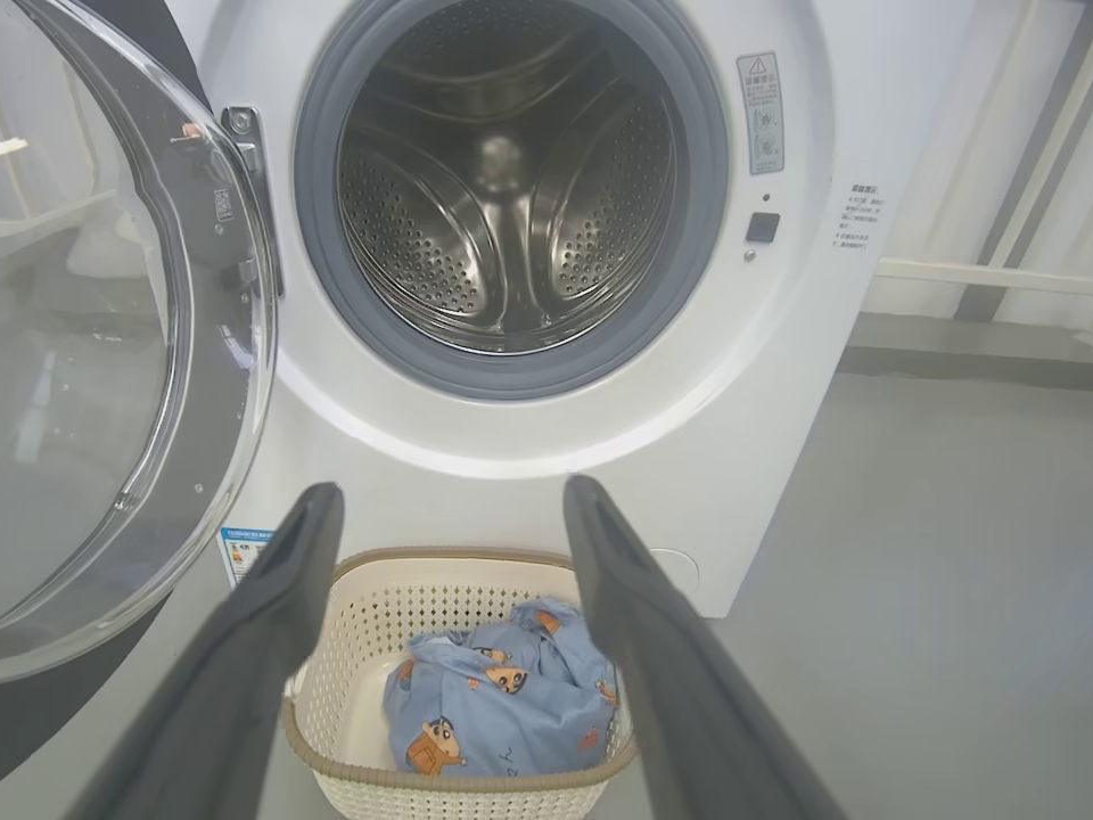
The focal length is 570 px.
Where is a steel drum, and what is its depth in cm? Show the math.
Position in the image: (509, 206)
Endpoints: (339, 177), (673, 177)
Span in pixels = 673 − 339 = 334 px
True span ≈ 26.2 cm
Distance = focal length × true span ÷ span in pixels = 570 × 26.2 ÷ 334 = 44.7 cm
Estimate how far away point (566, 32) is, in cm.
39.1
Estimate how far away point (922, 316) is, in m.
1.446
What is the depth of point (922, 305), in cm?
143.3
